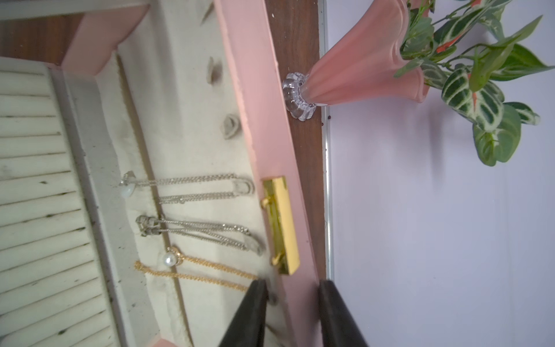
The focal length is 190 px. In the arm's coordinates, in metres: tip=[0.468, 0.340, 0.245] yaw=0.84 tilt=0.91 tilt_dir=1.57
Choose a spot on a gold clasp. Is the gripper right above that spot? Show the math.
Gold clasp: pixel (280, 225)
Going straight down, the gripper lands at: (283, 284)
Gap right in the picture ≈ -0.018 m
Gap up in the picture ≈ 0.031 m
Picture right, in the arm's axes = (cos(yaw), sin(yaw)) = (cos(0.84), sin(0.84)) = (0.667, 0.745)
Picture up, in the arm's axes = (-sin(yaw), cos(yaw)) = (-0.745, 0.667)
Move = gap right × picture right + gap up × picture up = -0.018 × (0.667, 0.745) + 0.031 × (-0.745, 0.667) = (-0.035, 0.007) m
Goal = tip + move = (0.468, 0.340) + (-0.035, 0.007) = (0.433, 0.347) m
Length of the move = √((-0.035)² + 0.007²) = 0.036 m
Lined up (within 0.02 m)? 0.036 ≥ 0.02, so no
